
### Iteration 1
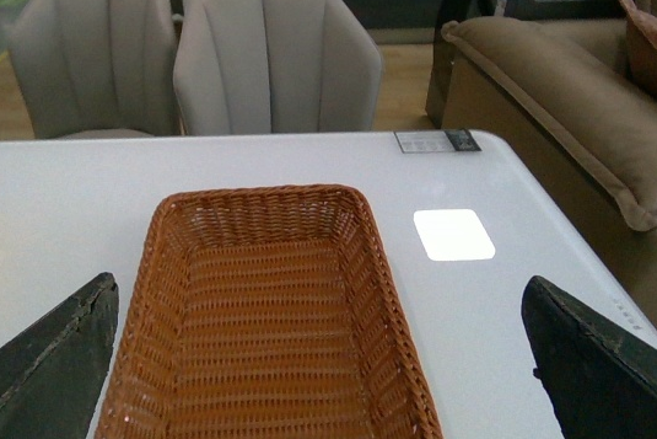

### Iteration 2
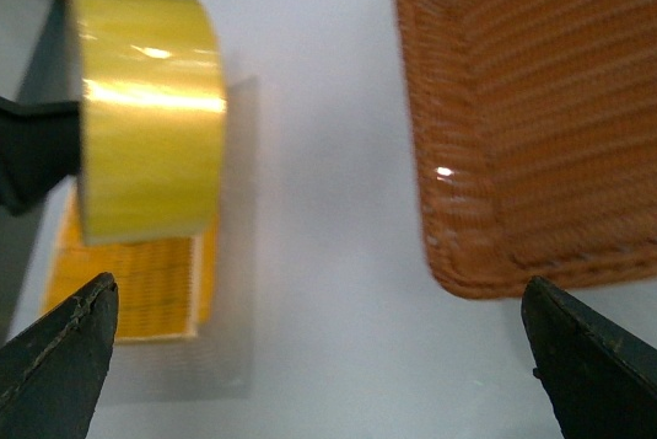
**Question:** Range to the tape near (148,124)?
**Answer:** 178mm

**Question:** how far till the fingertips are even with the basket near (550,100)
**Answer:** 278mm

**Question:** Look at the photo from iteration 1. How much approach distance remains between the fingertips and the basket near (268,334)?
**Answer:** 266mm

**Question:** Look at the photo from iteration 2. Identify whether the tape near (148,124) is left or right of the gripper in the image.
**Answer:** left

